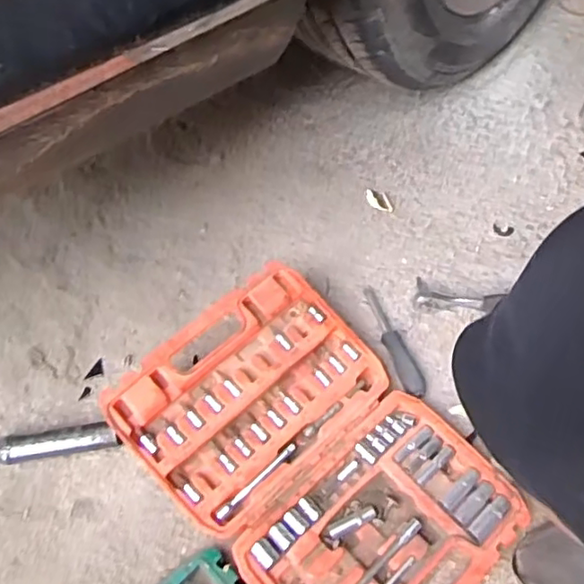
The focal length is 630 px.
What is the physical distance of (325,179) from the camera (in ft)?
2.84

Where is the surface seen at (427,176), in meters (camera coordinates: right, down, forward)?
(0.187, -0.157, 0.845)

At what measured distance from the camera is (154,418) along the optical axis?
2.182 ft

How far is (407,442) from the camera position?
0.66 metres

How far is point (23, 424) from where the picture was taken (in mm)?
741

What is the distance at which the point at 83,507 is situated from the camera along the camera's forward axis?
68.4 centimetres

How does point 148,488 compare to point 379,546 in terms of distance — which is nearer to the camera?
point 379,546

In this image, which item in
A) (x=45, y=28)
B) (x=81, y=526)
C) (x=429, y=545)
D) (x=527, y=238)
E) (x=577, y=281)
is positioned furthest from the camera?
(x=527, y=238)

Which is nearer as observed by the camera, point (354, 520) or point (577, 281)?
point (577, 281)

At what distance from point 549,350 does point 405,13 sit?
21.26 inches

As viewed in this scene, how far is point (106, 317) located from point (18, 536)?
255 mm

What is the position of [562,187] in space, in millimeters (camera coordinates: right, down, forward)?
(367, -141, 815)

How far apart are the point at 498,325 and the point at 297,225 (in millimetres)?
583

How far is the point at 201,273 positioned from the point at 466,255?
1.109 feet

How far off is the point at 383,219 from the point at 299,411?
11.51 inches

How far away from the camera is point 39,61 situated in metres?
0.42

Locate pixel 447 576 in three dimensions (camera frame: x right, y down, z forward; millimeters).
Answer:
(161, 294, 621)

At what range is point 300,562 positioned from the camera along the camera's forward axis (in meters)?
0.62

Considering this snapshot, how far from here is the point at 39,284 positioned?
0.82 meters

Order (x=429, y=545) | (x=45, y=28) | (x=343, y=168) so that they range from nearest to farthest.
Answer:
(x=45, y=28)
(x=429, y=545)
(x=343, y=168)

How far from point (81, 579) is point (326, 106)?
681mm

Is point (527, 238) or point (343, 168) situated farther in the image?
point (343, 168)

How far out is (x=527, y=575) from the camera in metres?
0.58
